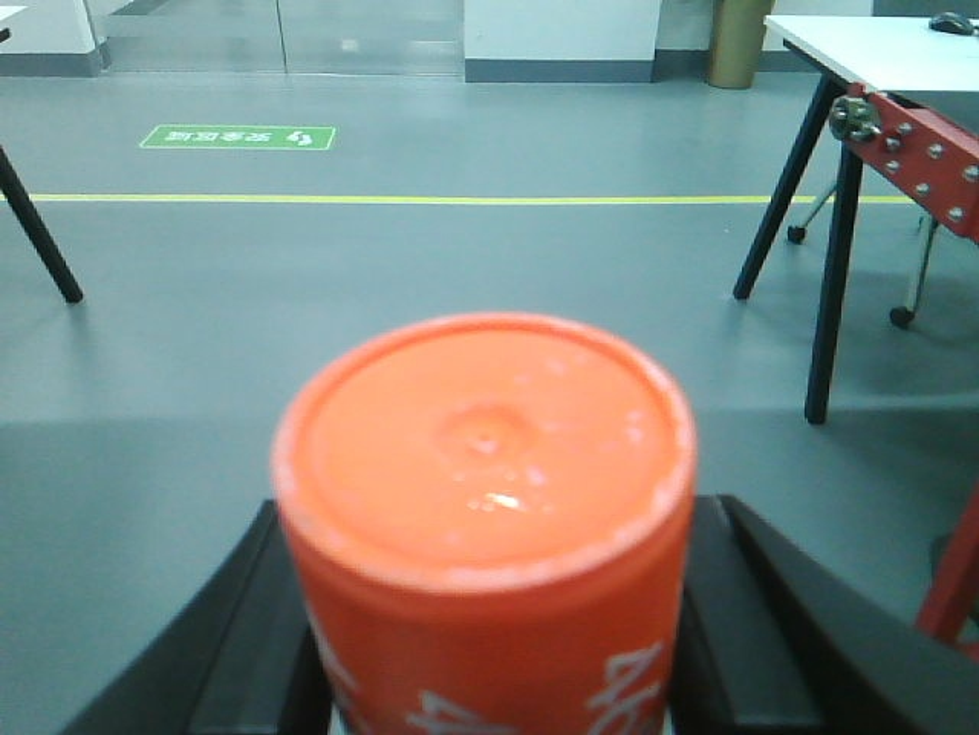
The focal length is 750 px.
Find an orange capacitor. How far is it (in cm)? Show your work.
Location: (487, 507)
Opposite edges: (282, 524), (690, 524)
Apparent size = 690 − 282 = 408 px
True size ≈ 4.2 cm
Depth = focal length × true size / apparent size = 750 × 4.2 / 408 = 7.7 cm
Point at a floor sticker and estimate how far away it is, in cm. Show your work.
Location: (237, 137)
Opposite edges: (146, 136), (335, 139)
Apparent size = √((335 − 146)² + (139 − 136)²) = 189 px
True size ≈ 77.9 cm
Depth = focal length × true size / apparent size = 750 × 77.9 / 189 = 309.1 cm
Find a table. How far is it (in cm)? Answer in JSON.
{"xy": [872, 46], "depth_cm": 145.3}
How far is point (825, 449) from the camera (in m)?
1.63
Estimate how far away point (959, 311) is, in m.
2.09
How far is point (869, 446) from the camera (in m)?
1.63
